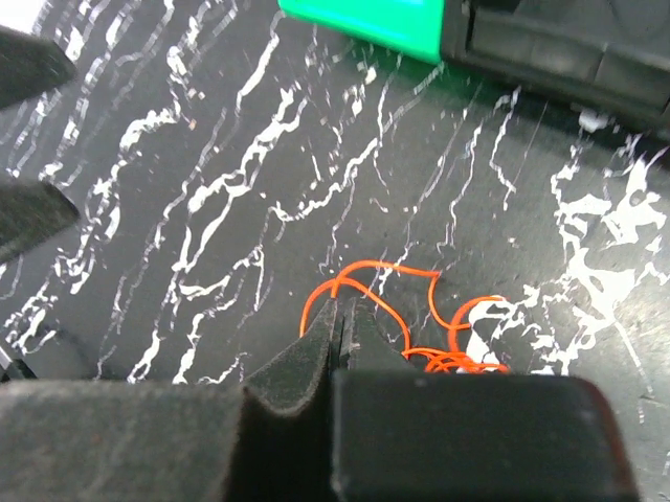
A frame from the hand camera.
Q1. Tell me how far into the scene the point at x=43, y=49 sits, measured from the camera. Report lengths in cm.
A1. 16.9 cm

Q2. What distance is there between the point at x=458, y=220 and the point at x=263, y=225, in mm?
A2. 126 mm

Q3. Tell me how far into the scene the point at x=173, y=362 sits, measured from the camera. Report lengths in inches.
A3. 12.0 in

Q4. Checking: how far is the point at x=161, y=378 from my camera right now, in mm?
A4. 308 mm

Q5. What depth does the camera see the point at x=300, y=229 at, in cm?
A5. 28.0 cm

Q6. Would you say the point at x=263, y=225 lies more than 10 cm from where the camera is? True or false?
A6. true

